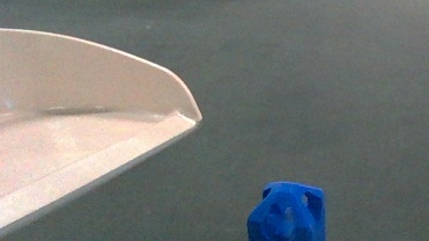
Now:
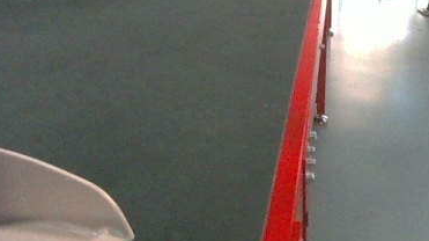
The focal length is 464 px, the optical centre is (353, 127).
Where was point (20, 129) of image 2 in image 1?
[221, 93]
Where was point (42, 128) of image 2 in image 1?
[240, 93]
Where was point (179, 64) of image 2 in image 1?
[336, 46]
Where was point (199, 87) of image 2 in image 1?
[365, 65]
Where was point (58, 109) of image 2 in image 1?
[246, 79]
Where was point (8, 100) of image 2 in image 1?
[199, 71]
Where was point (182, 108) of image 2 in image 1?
[358, 81]
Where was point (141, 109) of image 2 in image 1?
[321, 81]
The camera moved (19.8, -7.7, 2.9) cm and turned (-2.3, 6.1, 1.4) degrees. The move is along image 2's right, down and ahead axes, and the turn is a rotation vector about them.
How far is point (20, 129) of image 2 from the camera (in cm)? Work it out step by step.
Same point in image 1: (221, 93)
Lens distortion: too large to triangulate
Depth ≈ 65.6 cm
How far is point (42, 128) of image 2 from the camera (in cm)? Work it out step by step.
Same point in image 1: (240, 93)
Lens distortion: too large to triangulate
Depth ≈ 65.9 cm
